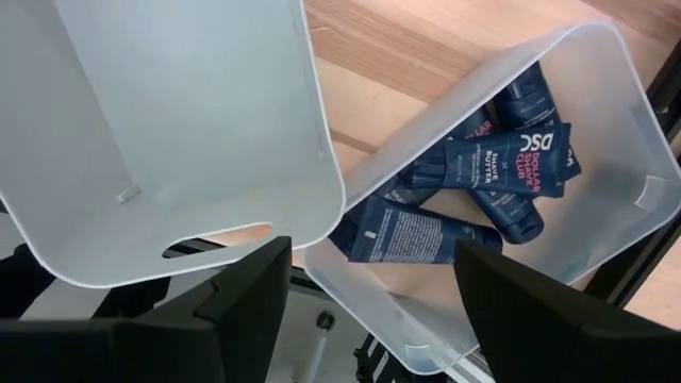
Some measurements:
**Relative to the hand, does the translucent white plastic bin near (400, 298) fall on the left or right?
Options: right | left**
right

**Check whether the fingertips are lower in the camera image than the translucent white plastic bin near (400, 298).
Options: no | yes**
no

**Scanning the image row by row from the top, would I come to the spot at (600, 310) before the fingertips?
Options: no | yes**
no

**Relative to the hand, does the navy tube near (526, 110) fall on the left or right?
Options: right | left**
right

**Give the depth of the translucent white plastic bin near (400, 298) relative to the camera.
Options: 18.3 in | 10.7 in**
10.7 in

